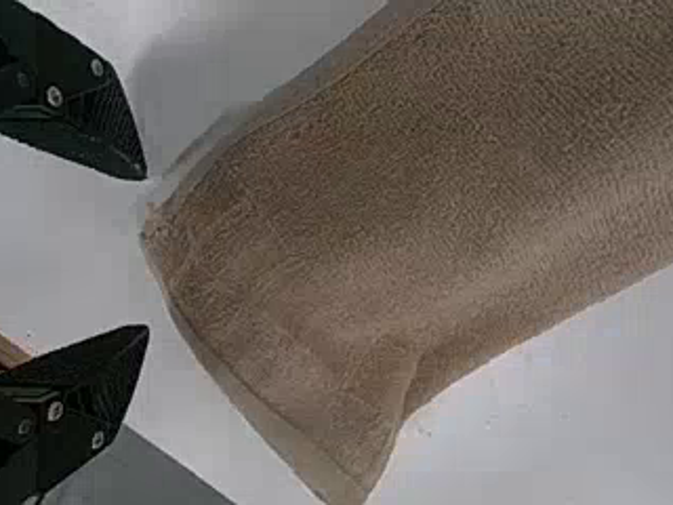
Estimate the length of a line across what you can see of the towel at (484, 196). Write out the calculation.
Real span ≈ 14.4 cm
Edges: (362, 28), (570, 314)
Apparent span = sqrt((570 - 362)^2 + (314 - 28)^2) = 354 px
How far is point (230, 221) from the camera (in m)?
0.177
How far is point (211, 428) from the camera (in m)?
0.269
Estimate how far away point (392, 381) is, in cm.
20.5
